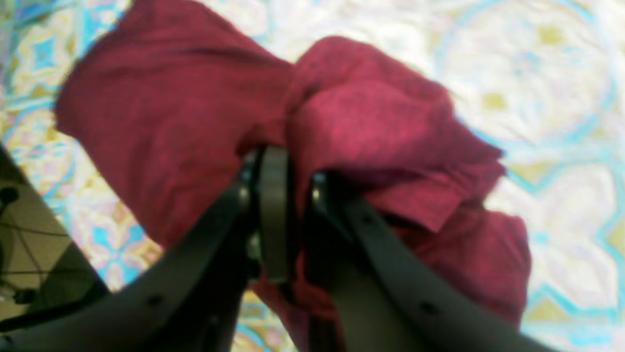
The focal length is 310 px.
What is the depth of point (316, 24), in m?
0.209
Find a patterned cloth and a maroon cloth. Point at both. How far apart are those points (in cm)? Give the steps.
Patterned cloth: at (536, 48), depth ≈ 17.0 cm
Maroon cloth: at (180, 95), depth ≈ 21.4 cm
Offset across the image ≈ 21.0 cm
Depth offset = 21.4 - 17.0 = 4.4 cm
Straight-line distance = √(offset across the image² + depth offset²) = √(21.0² + 4.4²) = 21.5 cm
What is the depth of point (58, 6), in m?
0.279
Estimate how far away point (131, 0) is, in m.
0.254
